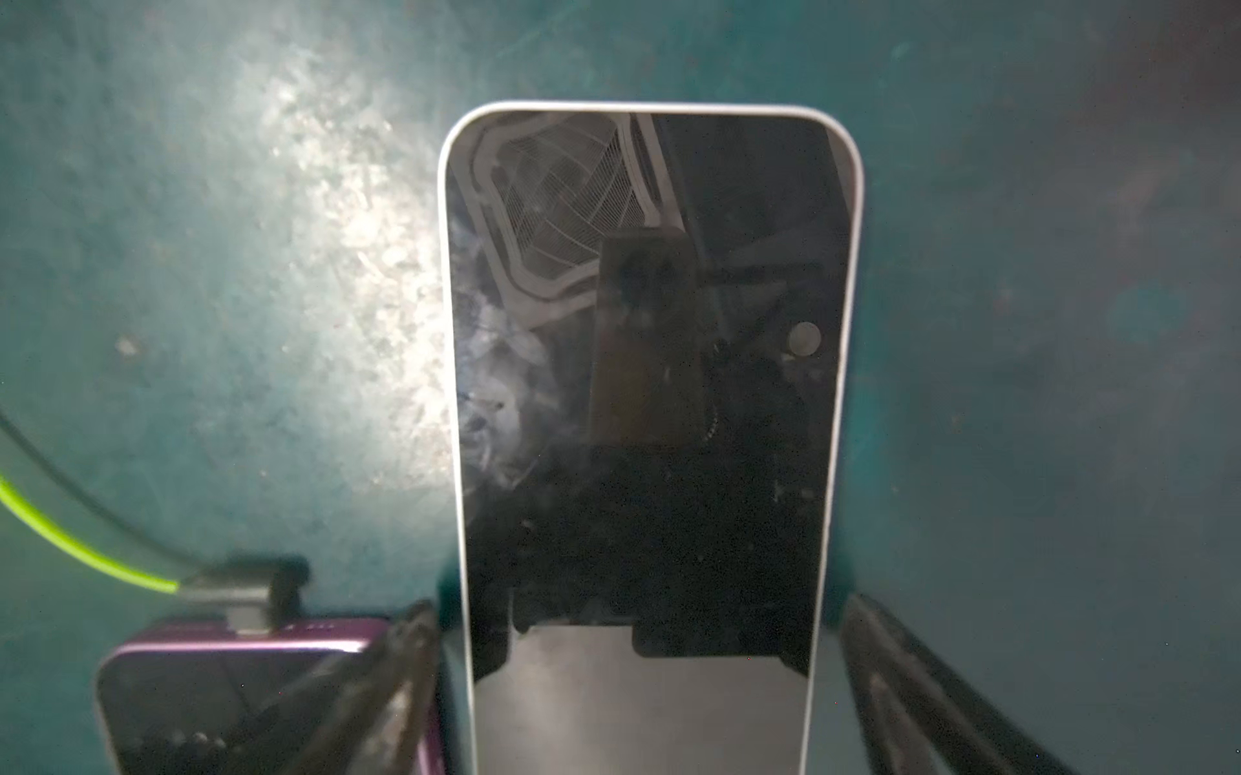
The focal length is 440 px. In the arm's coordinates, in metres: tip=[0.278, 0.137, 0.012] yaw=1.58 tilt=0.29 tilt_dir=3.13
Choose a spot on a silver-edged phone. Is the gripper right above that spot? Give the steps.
Silver-edged phone: at (644, 402)
Going straight down, the gripper lands at: (634, 619)
Offset right in the image ~ 0.001 m
Offset up in the image ~ 0.047 m
Image right, in the arm's axes = (cos(yaw), sin(yaw)) = (cos(1.58), sin(1.58)) = (-0.009, 1.000)
Image up, in the arm's axes = (-sin(yaw), cos(yaw)) = (-1.000, -0.009)
Move = offset right * image right + offset up * image up = 0.001 * (-0.009, 1.000) + 0.047 * (-1.000, -0.009) = (-0.047, 0.001) m
New position = tip + move = (0.278, 0.137) + (-0.047, 0.001) = (0.231, 0.138) m
Distance to move = sqrt((-0.047)**2 + 0.001**2) = 0.047 m
Lined up (within 0.02 m)? 0.047 >= 0.02, so no
